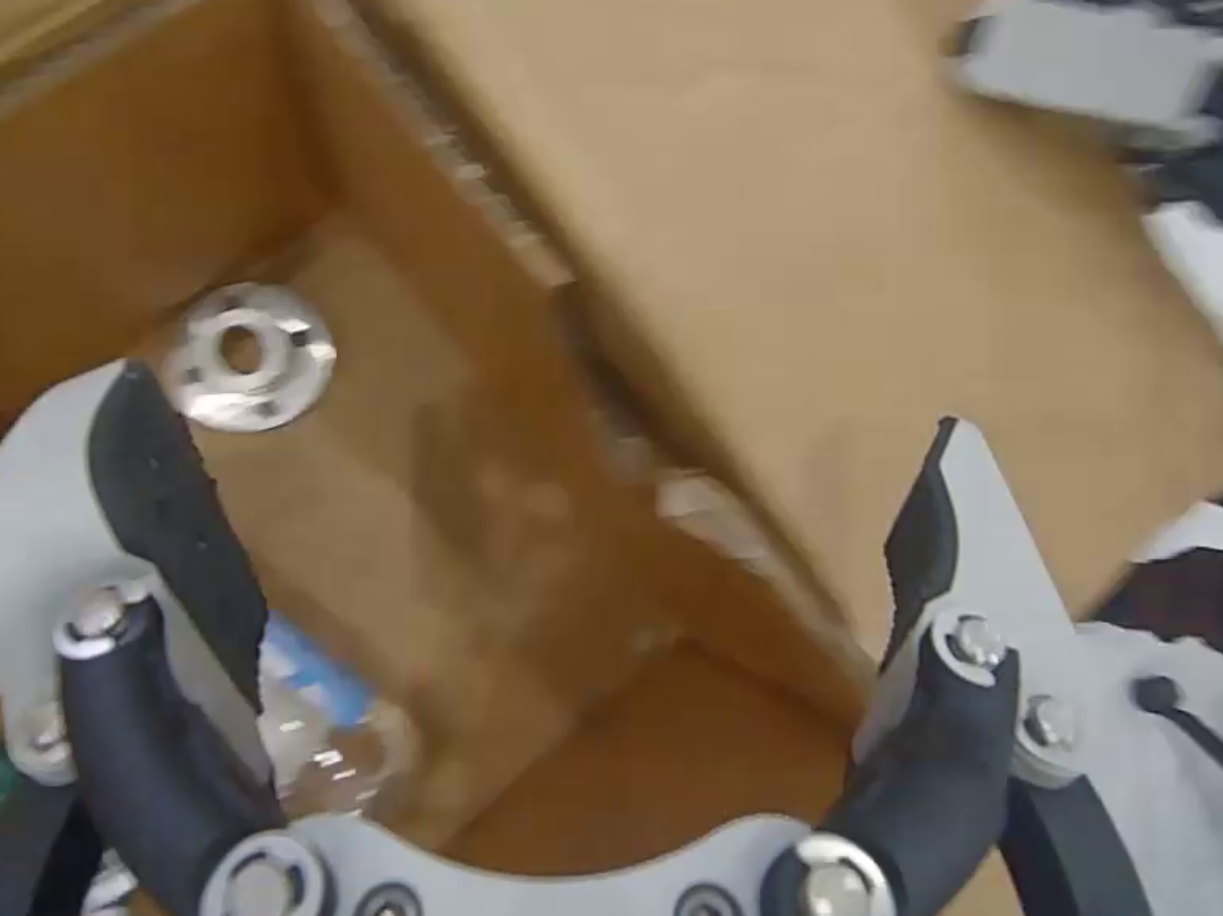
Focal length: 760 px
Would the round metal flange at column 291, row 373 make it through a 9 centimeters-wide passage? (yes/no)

yes

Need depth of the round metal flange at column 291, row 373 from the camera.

28.9 centimeters

